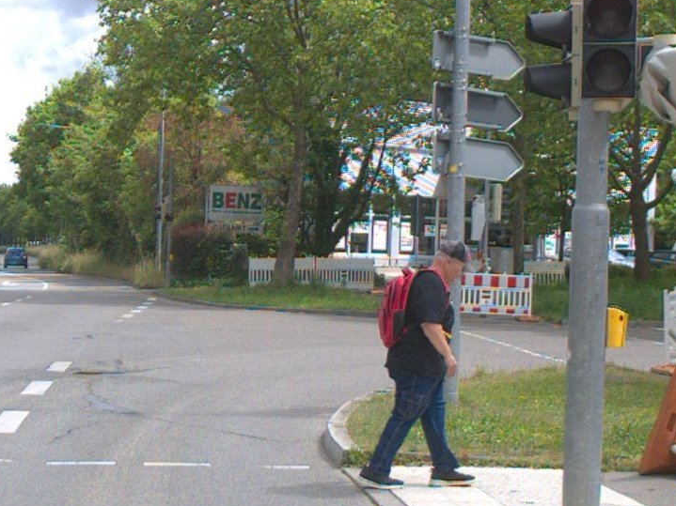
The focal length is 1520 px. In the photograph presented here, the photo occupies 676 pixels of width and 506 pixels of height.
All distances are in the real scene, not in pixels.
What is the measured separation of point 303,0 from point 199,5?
9.94ft

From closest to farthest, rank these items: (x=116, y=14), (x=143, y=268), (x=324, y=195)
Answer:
1. (x=116, y=14)
2. (x=324, y=195)
3. (x=143, y=268)

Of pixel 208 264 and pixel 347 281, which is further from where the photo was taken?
pixel 208 264

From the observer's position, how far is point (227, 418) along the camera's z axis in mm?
13811

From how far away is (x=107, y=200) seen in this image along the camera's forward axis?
241ft

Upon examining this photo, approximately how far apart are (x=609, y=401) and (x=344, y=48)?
26002 mm

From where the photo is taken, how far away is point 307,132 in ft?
182

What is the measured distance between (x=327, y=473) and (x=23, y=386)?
6.35m

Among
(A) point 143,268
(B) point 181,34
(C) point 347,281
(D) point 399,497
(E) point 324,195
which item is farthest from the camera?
(A) point 143,268

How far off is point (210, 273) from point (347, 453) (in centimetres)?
4323

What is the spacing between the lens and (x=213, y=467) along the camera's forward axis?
10.8 m

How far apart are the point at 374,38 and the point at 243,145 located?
10.3 metres

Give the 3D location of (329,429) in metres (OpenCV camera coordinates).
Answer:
(-0.08, 1.46, 13.20)

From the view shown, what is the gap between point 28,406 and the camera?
14268 mm

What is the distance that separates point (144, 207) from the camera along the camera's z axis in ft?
192

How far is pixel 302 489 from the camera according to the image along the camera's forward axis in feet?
32.7

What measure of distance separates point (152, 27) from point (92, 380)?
80.6ft

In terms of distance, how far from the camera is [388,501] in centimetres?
946

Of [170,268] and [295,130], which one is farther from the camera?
[170,268]

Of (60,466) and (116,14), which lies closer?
(60,466)

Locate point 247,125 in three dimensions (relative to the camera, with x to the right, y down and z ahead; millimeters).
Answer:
(-2951, -3969, 49491)

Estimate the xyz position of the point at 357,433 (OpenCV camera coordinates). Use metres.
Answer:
(0.15, 1.33, 11.81)

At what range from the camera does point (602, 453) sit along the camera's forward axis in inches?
451
